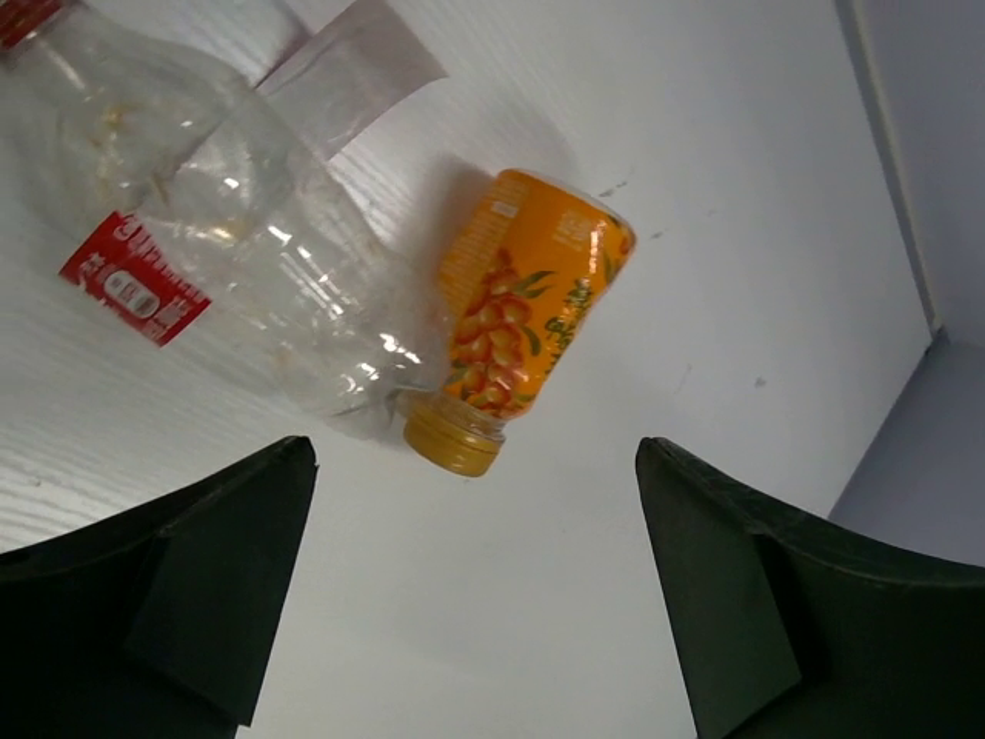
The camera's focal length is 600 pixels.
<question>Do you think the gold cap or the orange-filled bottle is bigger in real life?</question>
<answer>The orange-filled bottle.</answer>
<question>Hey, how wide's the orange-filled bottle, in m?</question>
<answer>~0.053 m.</answer>
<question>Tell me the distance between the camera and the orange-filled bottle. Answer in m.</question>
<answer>~0.213 m.</answer>
